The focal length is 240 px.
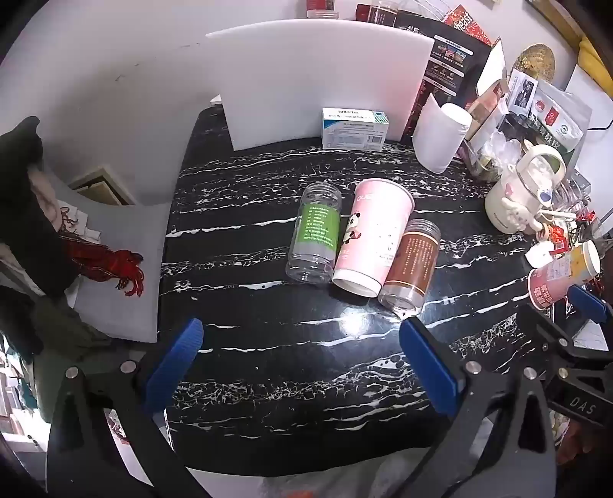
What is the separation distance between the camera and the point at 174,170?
71.7 cm

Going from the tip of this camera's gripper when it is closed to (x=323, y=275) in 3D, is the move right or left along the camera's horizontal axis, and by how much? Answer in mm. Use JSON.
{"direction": "right", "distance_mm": 25}

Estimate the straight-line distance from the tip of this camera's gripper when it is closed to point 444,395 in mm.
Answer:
89

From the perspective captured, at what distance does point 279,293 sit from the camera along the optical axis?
313mm

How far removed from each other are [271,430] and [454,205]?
1.546 feet

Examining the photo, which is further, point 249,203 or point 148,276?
point 148,276

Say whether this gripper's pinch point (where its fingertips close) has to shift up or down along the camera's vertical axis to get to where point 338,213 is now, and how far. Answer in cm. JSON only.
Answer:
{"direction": "up", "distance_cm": 7.7}

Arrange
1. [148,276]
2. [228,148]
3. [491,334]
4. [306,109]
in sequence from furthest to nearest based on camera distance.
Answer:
[148,276], [228,148], [306,109], [491,334]

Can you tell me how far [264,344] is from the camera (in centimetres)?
28.2

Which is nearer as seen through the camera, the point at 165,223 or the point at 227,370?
the point at 227,370

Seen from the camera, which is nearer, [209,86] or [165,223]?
[209,86]

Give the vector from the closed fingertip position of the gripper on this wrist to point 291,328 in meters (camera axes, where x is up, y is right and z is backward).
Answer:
(-0.073, -0.013, -0.161)

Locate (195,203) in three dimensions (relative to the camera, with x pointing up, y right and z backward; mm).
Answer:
(73, -189, -383)

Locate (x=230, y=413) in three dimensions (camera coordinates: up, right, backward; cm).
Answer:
(-21.9, -9.3, -23.9)

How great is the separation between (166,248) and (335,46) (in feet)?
1.39

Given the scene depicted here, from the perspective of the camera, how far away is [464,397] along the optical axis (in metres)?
0.05

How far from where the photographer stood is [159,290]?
1.039 ft

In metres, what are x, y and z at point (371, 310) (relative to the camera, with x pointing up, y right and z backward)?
(-0.087, 0.093, -0.299)

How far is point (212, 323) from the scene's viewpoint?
294mm

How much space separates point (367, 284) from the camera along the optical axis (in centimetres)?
25.7

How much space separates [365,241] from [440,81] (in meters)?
0.40

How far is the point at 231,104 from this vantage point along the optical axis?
1.143ft

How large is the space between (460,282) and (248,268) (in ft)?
1.08

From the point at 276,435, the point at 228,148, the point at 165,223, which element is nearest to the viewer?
the point at 276,435

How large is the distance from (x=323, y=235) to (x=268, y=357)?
0.558 feet

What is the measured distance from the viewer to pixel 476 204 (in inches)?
14.76

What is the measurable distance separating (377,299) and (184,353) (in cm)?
24.9
